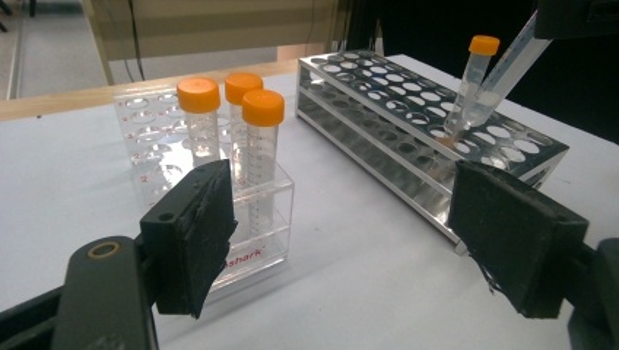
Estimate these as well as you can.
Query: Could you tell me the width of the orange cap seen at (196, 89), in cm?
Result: I'd estimate 1.9cm.
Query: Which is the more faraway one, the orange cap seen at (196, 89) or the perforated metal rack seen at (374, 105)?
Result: It would be the perforated metal rack.
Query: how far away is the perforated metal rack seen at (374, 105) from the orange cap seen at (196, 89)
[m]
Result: Best guess: 0.166m.
